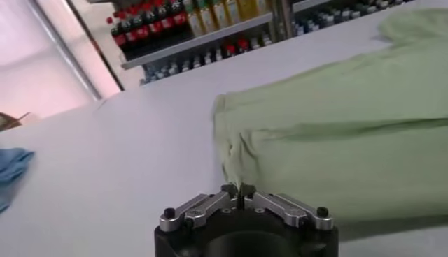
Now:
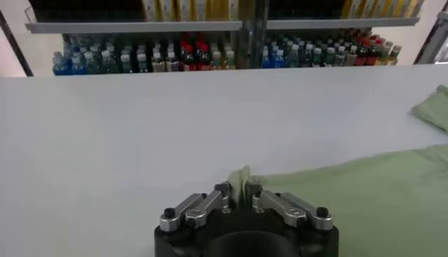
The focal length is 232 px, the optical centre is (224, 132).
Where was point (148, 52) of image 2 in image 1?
[201, 61]
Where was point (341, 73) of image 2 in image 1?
[332, 30]
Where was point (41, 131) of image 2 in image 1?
[139, 110]
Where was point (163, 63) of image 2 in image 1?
hidden
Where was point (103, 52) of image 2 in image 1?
[169, 70]
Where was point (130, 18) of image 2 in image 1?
[183, 39]
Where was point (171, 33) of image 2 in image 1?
[217, 41]
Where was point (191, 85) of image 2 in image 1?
[217, 69]
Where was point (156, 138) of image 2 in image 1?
[195, 100]
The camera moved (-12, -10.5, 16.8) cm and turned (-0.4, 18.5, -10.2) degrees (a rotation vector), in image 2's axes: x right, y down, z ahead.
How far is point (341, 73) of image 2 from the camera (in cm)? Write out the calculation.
Match in image 1: (332, 30)
Lens distortion: small
Corrected for the turn = (332, 30) rotated by (0.4, -18.5, 10.2) degrees = (265, 51)
Shift in x = 265 − 341 = -76 px
Pixels from centre = 265 − 224 = 41 px
Depth = (focal length × move right − pixels from centre × move ahead) / shift = (232 × (-12) − 41 × 16.8) / (-76) = (-2784 − 688.8) / (-76) = -3472.8 / (-76) = 45.7 cm
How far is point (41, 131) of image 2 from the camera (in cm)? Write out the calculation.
Match in image 1: (139, 110)
Lens distortion: small
Corrected for the turn = (139, 110) rotated by (0.4, -18.5, 10.2) degrees = (46, 79)
Shift in y = 79 − 131 = -52 px
Pixels from centre = 79 − 132 = -53 px
Depth = (focal length × move down − pixels from centre × move ahead) / shift = (232 × (-10.5) − (-53) × 16.8) / (-52) = (-2436 − (-890.4)) / (-52) = -1545.6 / (-52) = 29.7 cm
